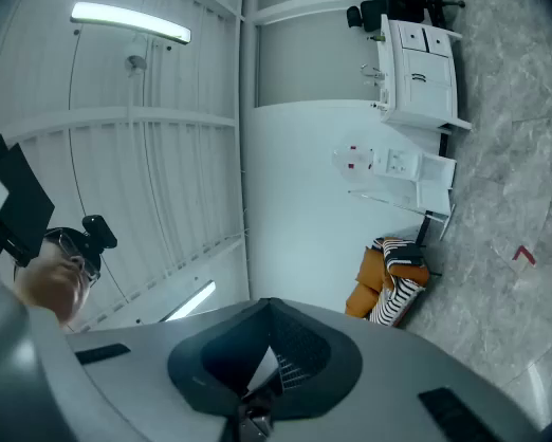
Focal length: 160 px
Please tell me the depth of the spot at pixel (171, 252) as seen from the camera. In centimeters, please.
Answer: Looks like 184.8 cm.
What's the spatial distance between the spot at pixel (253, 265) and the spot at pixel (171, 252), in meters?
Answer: About 1.779 m, straight-line.
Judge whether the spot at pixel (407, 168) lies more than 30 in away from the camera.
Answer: Yes
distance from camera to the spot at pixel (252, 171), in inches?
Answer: About 98.9 in from the camera.
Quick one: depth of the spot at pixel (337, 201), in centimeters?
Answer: 204.1 cm.
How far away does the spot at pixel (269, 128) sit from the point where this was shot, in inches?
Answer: It's roughly 83.3 in from the lens.
